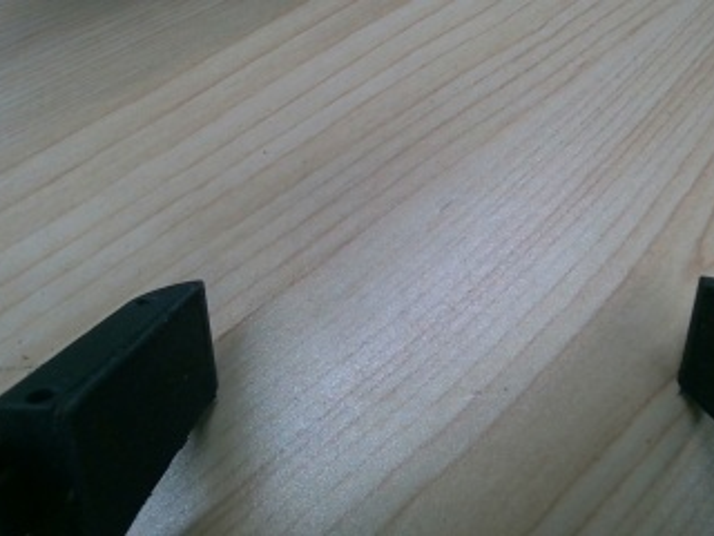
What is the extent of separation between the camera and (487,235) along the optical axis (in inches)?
4.75

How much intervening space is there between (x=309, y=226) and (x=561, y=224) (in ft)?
0.21

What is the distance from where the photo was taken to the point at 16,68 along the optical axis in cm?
16.4

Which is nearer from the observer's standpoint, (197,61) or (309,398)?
(309,398)

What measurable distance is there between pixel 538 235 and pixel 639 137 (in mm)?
48

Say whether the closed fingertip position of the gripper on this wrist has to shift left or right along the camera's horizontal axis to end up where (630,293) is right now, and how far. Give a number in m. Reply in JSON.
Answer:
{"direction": "right", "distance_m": 0.048}

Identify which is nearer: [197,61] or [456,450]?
[456,450]

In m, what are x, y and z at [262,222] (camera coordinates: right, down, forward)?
(-0.024, -0.012, 0.127)

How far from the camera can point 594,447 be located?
0.10m

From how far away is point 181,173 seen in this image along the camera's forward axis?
13.9cm

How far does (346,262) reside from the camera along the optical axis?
0.12 meters

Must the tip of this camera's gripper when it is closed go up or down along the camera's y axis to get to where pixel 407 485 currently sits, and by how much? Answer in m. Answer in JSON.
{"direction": "down", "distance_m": 0.037}

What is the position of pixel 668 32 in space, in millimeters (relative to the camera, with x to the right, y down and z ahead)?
(104, -79, 154)

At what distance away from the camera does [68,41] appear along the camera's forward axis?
169mm

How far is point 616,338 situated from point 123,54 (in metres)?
0.17

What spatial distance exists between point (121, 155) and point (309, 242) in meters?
0.06

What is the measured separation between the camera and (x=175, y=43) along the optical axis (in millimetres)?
165

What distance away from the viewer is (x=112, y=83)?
15.8 centimetres

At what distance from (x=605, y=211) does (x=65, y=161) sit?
15.0 cm

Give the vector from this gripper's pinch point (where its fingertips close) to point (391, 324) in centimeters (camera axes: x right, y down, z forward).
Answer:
(-1.0, 0.6, 0.1)

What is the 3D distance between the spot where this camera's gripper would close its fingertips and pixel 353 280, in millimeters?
21

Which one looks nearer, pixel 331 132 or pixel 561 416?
pixel 561 416

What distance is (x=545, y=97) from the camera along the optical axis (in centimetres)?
14.3

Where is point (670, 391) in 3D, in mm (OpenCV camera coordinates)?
(69, 27, 101)
